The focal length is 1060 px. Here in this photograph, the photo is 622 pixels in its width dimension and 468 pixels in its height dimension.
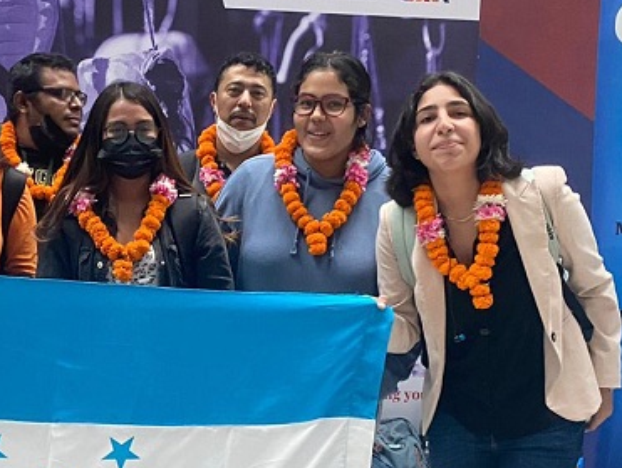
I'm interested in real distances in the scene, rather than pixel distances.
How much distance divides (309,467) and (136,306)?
498 millimetres

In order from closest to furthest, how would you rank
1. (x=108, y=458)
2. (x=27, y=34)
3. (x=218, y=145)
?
(x=108, y=458) → (x=218, y=145) → (x=27, y=34)

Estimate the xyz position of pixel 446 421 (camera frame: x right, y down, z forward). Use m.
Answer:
(0.29, 0.41, 2.35)

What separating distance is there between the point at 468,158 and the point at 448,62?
94.1 inches

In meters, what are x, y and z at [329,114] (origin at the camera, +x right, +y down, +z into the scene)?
(0.04, -0.27, 2.47)

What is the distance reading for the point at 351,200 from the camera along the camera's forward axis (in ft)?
8.32

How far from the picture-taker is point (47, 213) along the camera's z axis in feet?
7.65

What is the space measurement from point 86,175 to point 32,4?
6.62 feet

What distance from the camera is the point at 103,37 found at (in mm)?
4192

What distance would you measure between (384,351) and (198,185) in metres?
0.62

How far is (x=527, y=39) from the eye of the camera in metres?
4.69

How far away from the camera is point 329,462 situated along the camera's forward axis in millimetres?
2231

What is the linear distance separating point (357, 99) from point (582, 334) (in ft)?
2.38

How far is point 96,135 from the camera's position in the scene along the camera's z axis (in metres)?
2.34

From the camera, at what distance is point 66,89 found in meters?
2.82

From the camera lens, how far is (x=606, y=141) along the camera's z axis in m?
2.84

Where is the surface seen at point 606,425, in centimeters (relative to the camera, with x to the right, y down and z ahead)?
(74, 49, 277)

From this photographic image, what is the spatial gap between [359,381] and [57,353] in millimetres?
638

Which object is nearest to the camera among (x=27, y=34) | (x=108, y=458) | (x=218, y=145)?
(x=108, y=458)

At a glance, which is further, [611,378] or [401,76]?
[401,76]

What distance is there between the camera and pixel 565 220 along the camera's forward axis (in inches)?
90.5

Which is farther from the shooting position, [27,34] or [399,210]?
[27,34]

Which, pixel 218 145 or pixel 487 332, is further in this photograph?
pixel 218 145
